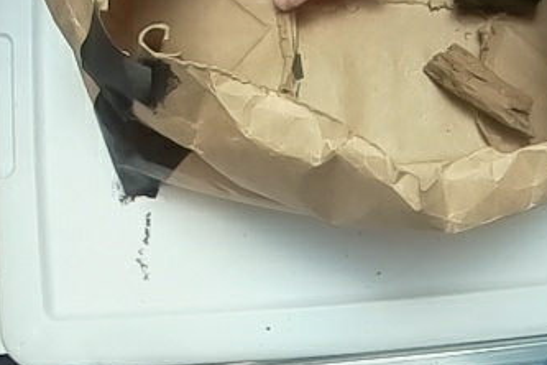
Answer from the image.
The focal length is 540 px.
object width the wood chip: 2.2 cm
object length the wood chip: 6.4 cm
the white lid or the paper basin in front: the paper basin
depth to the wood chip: 28.4 cm
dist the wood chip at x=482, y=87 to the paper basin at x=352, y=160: 13.2 cm
